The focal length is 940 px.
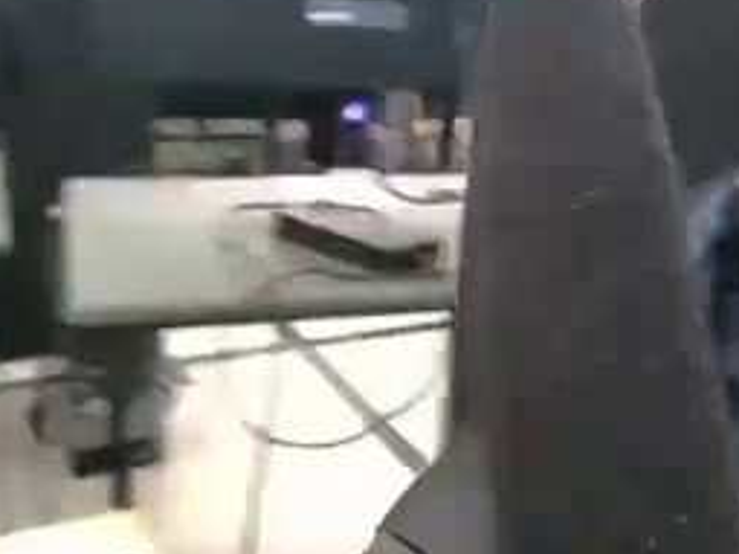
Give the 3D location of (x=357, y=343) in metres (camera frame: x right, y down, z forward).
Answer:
(-0.032, 0.228, 3.226)

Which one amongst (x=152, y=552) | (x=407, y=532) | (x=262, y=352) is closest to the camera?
(x=407, y=532)

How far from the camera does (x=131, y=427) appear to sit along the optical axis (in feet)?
7.921

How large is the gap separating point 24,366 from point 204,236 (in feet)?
6.438

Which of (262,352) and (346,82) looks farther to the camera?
(262,352)

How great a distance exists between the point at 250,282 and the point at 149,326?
11.0 centimetres

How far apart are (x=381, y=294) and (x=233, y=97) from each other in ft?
1.081

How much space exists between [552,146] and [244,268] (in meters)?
0.918

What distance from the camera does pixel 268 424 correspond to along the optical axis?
105.41 inches

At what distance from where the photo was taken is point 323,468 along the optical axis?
2472 mm

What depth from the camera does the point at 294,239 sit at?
1061 mm

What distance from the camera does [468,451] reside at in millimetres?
81

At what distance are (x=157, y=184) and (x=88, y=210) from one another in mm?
124

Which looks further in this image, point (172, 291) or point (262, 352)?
point (262, 352)

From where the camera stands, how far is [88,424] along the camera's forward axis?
7.864 ft

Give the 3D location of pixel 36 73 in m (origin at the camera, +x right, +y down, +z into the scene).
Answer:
(-0.462, -0.284, 1.369)

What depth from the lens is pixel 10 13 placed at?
1348mm

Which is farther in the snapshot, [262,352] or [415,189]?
[262,352]

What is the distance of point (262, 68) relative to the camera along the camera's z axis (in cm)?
111.9

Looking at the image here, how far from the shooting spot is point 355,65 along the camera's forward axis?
44.89 inches

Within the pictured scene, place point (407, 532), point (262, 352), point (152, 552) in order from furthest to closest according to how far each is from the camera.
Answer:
point (262, 352) → point (152, 552) → point (407, 532)

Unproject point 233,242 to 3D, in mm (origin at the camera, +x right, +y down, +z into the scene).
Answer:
(-146, -38, 1048)
